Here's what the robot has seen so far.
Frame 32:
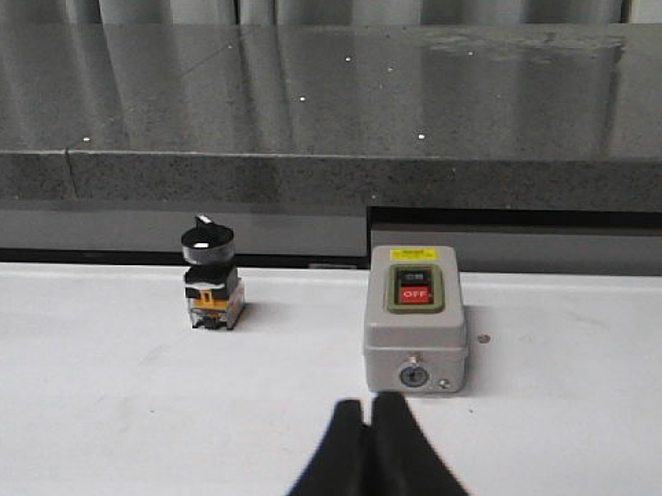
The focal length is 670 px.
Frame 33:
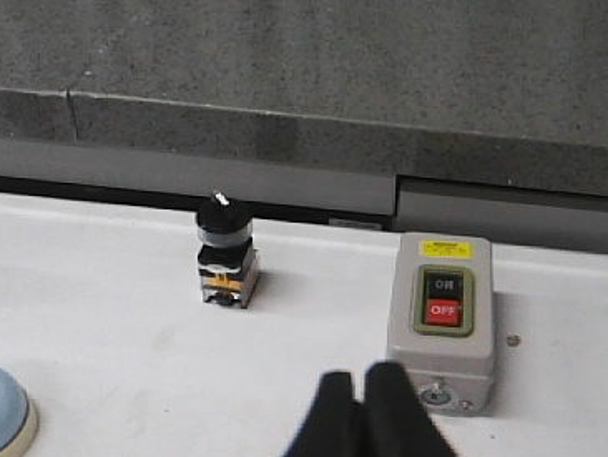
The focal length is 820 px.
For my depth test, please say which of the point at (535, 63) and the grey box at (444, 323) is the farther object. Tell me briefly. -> The point at (535, 63), I'd say.
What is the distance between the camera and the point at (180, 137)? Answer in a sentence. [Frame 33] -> That's 0.561 m.
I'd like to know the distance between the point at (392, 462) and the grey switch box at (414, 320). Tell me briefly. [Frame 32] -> Around 0.296 m.
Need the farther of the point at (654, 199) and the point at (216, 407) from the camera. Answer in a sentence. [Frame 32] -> The point at (654, 199) is the farther one.
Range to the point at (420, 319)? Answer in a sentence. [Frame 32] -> I'd say 0.380 m.
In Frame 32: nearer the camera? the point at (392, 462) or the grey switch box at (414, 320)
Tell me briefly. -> Closer: the point at (392, 462)
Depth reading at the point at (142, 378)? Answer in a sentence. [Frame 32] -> I'd estimate 0.425 m.
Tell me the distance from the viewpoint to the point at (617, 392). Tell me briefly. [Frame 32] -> 0.393 m, roughly.
